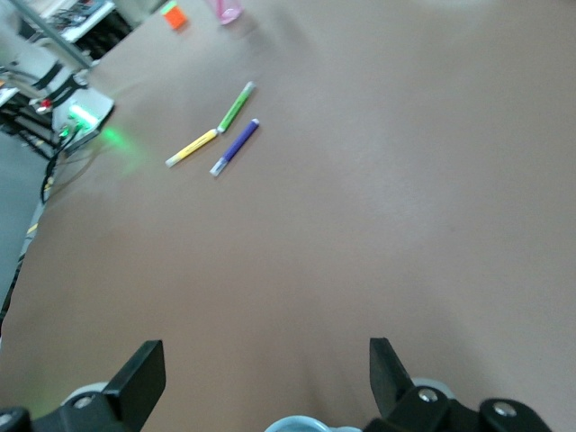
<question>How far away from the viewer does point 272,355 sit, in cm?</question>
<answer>40.6</answer>
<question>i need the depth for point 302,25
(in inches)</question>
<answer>30.9</answer>
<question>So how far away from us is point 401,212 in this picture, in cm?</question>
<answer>41.6</answer>
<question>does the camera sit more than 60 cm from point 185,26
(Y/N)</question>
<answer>Y</answer>
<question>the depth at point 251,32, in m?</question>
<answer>0.909</answer>
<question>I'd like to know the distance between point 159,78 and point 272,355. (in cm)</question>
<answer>97.5</answer>
